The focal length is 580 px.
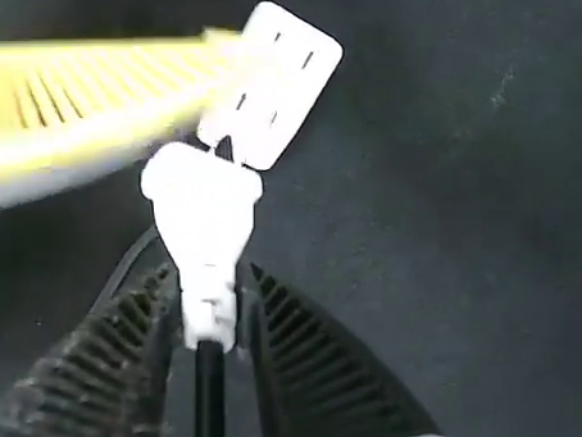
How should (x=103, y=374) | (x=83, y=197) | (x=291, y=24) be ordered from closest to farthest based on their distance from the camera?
(x=103, y=374), (x=291, y=24), (x=83, y=197)

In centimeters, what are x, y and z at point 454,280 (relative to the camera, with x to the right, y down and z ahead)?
(6.6, 2.5, 24.3)

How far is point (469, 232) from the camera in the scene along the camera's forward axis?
235 mm

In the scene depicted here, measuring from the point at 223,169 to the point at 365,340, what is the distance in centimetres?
14.5

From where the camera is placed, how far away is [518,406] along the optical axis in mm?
273

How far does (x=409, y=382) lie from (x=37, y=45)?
0.20 meters

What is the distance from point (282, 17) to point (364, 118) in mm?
52

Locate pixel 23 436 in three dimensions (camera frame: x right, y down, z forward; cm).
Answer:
(-3.7, 3.0, 8.0)

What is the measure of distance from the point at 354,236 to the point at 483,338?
7.6 centimetres

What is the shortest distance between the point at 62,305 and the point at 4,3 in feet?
0.40

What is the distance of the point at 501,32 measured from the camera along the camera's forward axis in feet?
0.67

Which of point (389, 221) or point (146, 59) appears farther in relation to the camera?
point (389, 221)

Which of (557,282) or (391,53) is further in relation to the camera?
(557,282)

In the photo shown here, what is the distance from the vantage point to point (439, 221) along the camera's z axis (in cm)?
23.2

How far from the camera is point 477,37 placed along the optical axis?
20.3 centimetres

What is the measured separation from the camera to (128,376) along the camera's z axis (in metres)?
0.10

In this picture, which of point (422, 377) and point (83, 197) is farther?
point (422, 377)

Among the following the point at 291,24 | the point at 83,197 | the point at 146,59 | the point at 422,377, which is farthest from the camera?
the point at 422,377

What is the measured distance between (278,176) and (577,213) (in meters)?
0.12

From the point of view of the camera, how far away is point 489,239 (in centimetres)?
23.6

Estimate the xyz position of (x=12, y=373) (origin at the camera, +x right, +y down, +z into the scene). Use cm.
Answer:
(-12.4, 6.9, 25.3)

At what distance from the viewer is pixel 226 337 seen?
12.6 centimetres

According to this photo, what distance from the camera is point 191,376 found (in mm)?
258
